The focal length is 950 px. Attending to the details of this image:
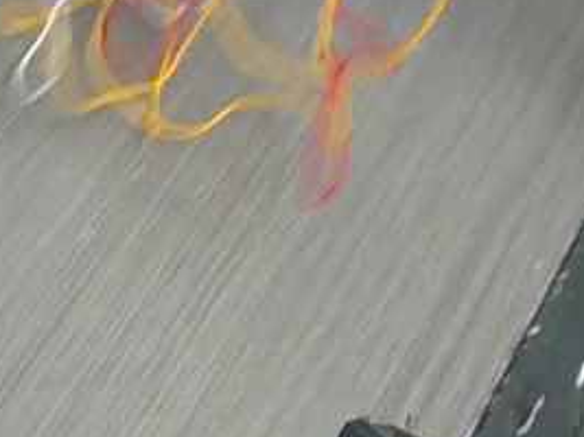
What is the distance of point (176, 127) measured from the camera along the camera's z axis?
0.381 meters

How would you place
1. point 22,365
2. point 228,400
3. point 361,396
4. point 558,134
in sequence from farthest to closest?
point 558,134 → point 361,396 → point 228,400 → point 22,365

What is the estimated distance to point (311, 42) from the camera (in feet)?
1.388

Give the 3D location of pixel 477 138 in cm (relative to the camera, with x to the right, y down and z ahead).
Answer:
(7.8, -3.4, 44.9)

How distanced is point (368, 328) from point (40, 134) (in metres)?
0.153

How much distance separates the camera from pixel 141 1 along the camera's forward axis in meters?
0.391

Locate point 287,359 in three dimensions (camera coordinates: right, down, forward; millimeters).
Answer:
(-3, 55, 375)

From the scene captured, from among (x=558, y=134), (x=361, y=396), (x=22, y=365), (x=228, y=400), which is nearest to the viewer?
(x=22, y=365)

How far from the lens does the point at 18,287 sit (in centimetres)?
33.3

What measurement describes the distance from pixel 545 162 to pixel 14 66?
9.57 inches

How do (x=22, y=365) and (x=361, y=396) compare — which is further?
(x=361, y=396)

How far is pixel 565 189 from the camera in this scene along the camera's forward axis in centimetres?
46.3

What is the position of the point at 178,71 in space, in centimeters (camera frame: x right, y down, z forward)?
(-4.7, -5.9, 38.9)

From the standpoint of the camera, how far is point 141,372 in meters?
0.345

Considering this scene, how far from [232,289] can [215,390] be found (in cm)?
4.1

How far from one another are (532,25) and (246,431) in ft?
0.800

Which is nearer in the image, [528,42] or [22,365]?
[22,365]

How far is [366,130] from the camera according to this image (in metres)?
0.422

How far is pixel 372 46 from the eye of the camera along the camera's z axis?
43.7cm

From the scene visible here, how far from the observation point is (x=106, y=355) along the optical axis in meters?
0.341

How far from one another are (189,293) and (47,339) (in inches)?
2.34
